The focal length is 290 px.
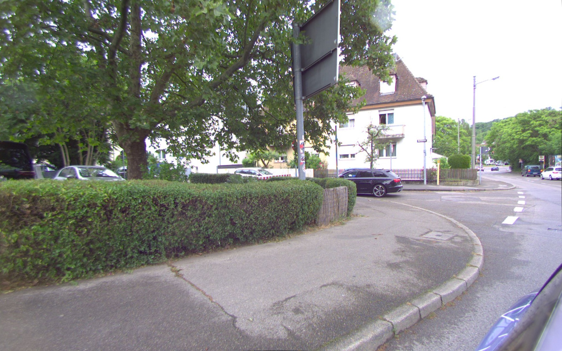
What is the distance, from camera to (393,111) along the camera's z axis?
25892mm

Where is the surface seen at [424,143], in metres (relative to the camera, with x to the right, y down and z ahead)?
(12.47, -2.36, 24.54)

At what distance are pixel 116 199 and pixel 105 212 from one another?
0.64 ft

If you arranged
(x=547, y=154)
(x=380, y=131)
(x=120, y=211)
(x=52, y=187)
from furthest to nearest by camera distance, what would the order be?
(x=547, y=154)
(x=380, y=131)
(x=120, y=211)
(x=52, y=187)

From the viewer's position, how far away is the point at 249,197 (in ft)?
15.8

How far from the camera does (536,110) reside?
56018 millimetres

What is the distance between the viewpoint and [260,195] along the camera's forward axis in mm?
4926

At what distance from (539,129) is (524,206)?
62.1m

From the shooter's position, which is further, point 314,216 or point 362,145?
point 362,145

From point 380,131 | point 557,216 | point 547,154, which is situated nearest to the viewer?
point 557,216

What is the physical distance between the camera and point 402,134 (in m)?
24.5

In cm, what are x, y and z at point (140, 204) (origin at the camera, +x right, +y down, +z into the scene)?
(-172, 39, 367)

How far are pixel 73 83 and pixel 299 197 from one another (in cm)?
494

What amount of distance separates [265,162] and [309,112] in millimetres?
22798

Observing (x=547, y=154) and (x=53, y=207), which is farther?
(x=547, y=154)

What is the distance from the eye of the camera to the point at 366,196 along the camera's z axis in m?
13.7

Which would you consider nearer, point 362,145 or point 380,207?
point 380,207

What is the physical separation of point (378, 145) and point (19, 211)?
76.8 feet

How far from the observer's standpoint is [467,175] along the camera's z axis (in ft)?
67.6

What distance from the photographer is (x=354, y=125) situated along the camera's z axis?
2802 centimetres

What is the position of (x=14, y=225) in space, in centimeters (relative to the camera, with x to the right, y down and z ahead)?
(-276, 54, 306)

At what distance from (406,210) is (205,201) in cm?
736

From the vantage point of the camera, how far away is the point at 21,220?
3101 millimetres
